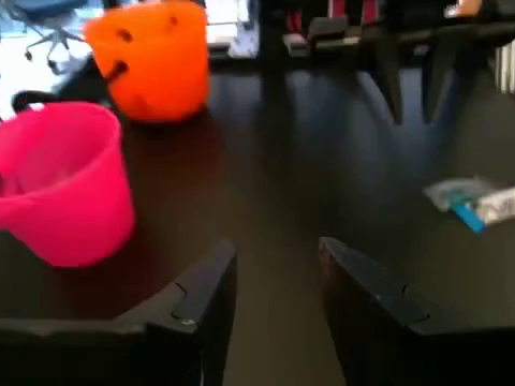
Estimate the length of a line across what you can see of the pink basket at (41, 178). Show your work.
True span ≈ 16.2 cm
Edges: (28, 112), (54, 265)
Span in pixels = √((54 - 28)² + (265 - 112)²) = 155 px
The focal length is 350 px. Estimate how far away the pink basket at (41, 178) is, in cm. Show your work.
Distance = focal length × true span / span in pixels = 350 × 16.2 / 155 = 36.6 cm
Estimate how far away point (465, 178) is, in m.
0.406
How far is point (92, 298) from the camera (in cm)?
32.9
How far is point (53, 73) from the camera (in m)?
2.813
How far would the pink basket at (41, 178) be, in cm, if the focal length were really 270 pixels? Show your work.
Distance = focal length × true span / span in pixels = 270 × 16.2 / 155 = 28.2 cm
